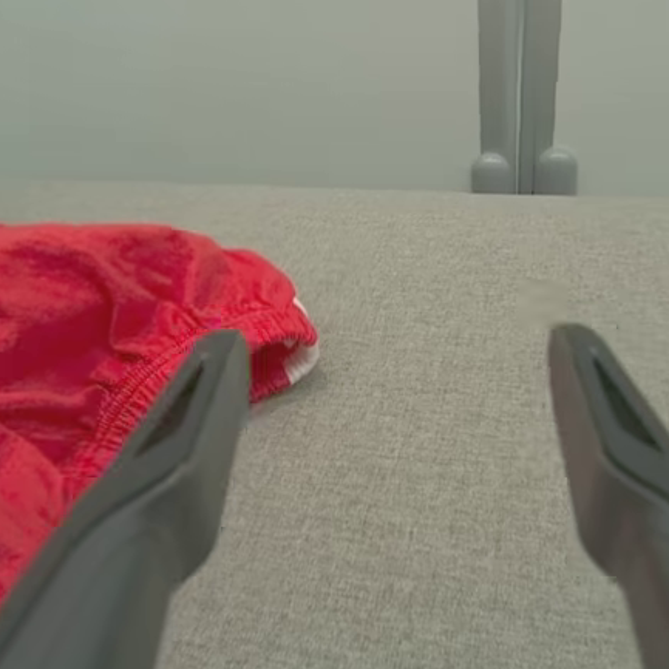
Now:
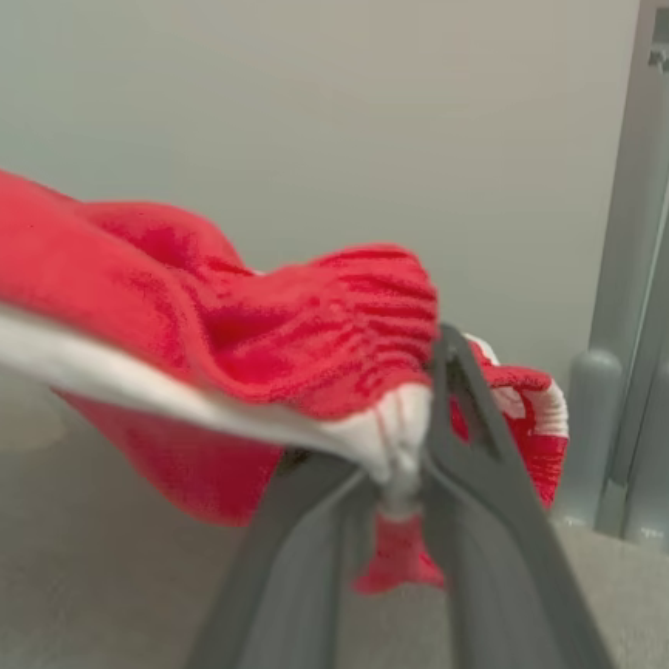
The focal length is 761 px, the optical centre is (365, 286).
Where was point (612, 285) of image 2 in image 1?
[491, 91]
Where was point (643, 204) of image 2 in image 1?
[503, 20]
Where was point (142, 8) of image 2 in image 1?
out of view
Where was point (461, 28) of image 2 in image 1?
out of view
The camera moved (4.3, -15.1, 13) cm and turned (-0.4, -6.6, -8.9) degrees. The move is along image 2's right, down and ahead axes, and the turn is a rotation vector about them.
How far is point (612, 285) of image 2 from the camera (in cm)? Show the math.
Match in image 1: (491, 91)
Lens distortion: small
Corrected for the turn = (491, 91) rotated by (0.4, 6.6, 8.9) degrees = (614, 109)
Parallax in y = 109 - 285 = -176 px
Pixels from centre = 109 - 286 = -177 px
Depth = (focal length * move down - pixels from centre * move ahead) / parallax = (761 * (-15.1) - (-177) * 13) / (-176) = (-11491.1 - (-2301)) / (-176) = -9190.1 / (-176) = 52.2 cm
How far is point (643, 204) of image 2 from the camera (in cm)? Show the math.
Match in image 1: (503, 20)
Lens distortion: small
Corrected for the turn = (503, 20) rotated by (0.4, 6.6, 8.9) degrees = (638, 38)
Parallax in y = 38 - 204 = -166 px
Pixels from centre = 38 - 286 = -248 px
Depth = (focal length * move down - pixels from centre * move ahead) / parallax = (761 * (-15.1) - (-248) * 13) / (-166) = (-11491.1 - (-3224)) / (-166) = -8267.1 / (-166) = 49.8 cm
